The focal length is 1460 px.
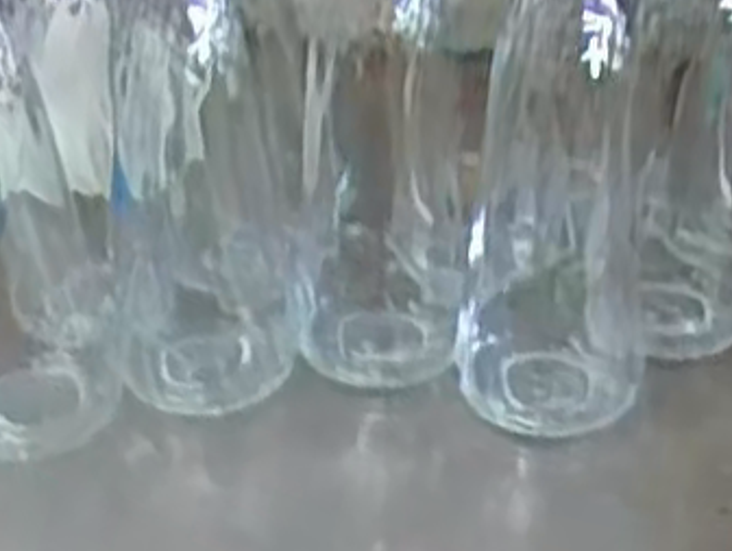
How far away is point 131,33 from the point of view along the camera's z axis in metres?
0.523

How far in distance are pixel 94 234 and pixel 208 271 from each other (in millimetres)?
48

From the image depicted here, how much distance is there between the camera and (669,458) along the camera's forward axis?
1.745 ft

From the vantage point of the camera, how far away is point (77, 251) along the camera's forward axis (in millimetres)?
544

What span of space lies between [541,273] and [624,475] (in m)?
0.093

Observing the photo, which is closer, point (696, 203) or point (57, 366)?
point (57, 366)

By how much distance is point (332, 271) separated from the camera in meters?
0.568

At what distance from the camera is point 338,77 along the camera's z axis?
52.9cm

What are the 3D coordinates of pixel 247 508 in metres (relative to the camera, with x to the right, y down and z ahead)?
(-0.041, 0.080, 0.501)

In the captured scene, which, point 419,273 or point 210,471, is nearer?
point 210,471

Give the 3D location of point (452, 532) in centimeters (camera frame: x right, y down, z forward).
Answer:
(2.9, 8.8, 49.4)

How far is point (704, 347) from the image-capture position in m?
0.578

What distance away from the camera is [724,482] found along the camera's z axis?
520mm

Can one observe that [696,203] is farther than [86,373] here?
Yes

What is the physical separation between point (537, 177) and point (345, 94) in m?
0.076

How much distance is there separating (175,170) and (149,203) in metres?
0.018

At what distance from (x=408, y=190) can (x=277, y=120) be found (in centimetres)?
5.9

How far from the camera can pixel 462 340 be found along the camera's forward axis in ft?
1.820

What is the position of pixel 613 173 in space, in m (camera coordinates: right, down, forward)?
(0.088, -0.036, 0.519)

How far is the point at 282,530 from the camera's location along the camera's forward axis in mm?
494

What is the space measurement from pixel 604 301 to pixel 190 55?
0.185 metres
